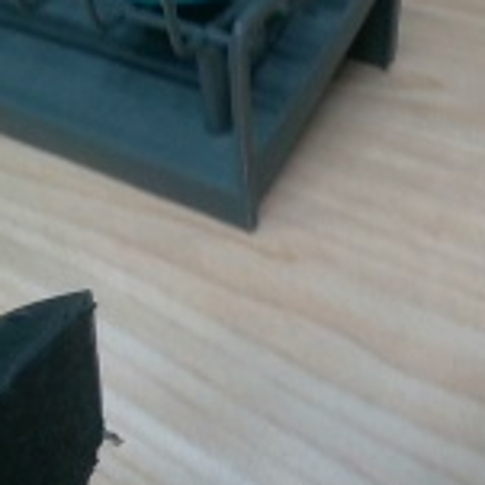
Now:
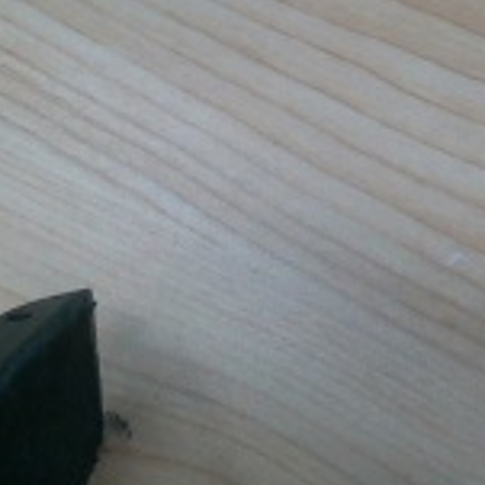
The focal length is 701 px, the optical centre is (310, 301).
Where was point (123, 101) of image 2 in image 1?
out of view
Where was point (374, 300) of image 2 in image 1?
out of view
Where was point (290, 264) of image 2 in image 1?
out of view
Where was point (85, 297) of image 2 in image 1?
on the gripper
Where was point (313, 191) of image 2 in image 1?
out of view
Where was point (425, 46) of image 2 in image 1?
out of view
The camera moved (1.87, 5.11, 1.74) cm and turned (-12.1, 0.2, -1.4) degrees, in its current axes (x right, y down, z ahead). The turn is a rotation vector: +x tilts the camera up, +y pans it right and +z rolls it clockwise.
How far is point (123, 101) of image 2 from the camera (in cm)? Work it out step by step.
Match in image 1: out of view, so can't triangulate
Estimated depth ≈ 13.2 cm
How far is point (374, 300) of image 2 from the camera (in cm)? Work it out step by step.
Match in image 1: out of view, so can't triangulate
Estimated depth ≈ 11.2 cm
